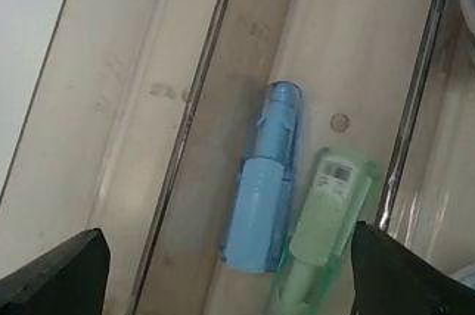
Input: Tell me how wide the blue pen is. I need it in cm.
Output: 2.3 centimetres
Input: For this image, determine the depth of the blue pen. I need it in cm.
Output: 24.5 centimetres
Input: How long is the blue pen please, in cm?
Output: 8.4 centimetres
